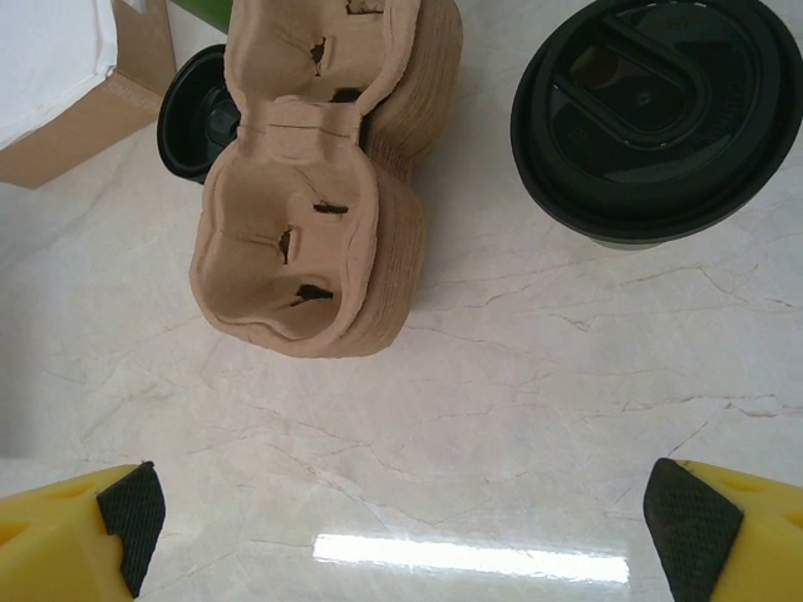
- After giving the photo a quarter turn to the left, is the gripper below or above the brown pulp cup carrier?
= above
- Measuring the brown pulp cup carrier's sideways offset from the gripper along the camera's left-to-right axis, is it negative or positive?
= negative
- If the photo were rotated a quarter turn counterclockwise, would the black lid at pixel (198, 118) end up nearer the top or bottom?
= bottom
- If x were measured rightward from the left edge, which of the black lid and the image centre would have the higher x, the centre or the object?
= the centre
